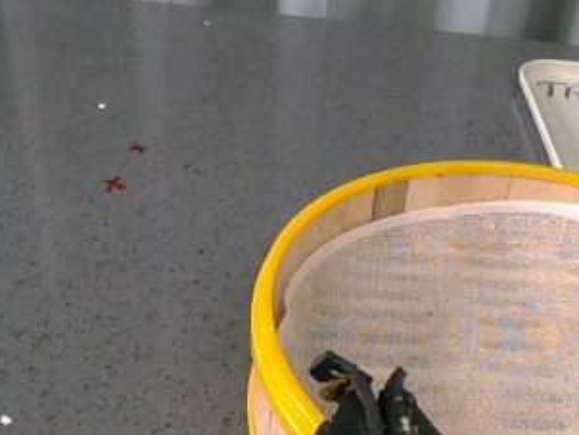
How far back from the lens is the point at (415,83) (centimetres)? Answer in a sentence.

The camera sees the point at (415,83) at a depth of 61.4 cm.

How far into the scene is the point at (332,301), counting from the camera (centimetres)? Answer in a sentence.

Along the camera's viewing axis, the point at (332,301) is 32.7 cm out.

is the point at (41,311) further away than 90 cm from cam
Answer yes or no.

No

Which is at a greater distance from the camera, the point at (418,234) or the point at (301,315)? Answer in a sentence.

Comparing how far the point at (418,234) and the point at (301,315) are from the camera, the farther is the point at (418,234).

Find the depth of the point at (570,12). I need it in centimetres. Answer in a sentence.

Looking through the camera, the point at (570,12) is about 73.0 cm away.

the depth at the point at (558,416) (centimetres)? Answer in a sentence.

The estimated depth of the point at (558,416) from the camera is 28.5 cm.

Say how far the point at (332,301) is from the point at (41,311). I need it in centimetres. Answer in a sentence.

The vector from the point at (332,301) to the point at (41,311) has a length of 14.0 cm.

